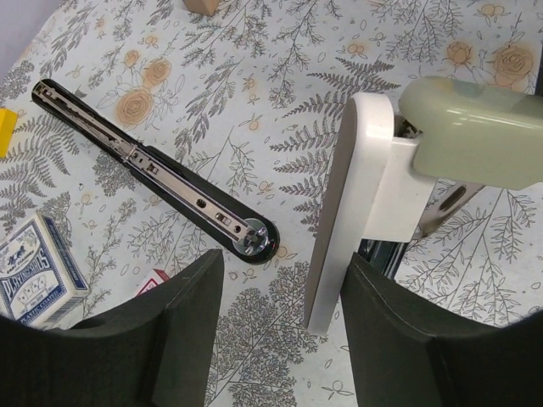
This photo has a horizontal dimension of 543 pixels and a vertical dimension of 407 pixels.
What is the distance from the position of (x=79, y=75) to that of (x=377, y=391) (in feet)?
1.372

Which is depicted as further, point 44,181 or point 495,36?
point 44,181

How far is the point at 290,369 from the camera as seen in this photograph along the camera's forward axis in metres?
0.253

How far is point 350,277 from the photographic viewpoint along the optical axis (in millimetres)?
119

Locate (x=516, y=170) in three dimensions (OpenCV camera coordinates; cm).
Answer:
(6.6, -0.9, 9.4)

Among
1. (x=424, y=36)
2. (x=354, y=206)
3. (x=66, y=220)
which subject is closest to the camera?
(x=354, y=206)

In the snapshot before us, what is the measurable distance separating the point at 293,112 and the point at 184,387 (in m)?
0.252

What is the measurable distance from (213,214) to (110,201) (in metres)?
0.121

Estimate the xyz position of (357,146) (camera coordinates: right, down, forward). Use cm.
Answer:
(2.4, -1.6, 10.0)

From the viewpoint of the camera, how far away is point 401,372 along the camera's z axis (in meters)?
0.069

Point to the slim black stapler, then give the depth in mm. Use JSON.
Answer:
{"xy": [151, 165], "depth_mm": 301}

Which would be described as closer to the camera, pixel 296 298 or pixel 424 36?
pixel 296 298

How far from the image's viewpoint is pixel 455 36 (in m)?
0.285

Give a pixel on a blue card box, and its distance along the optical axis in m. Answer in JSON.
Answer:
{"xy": [31, 275], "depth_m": 0.312}

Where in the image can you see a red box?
[154, 281]

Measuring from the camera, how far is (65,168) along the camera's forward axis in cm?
36.0

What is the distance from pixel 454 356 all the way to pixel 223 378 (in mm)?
247

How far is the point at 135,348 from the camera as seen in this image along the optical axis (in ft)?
0.200

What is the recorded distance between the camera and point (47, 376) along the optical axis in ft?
0.145

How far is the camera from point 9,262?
32.2 cm
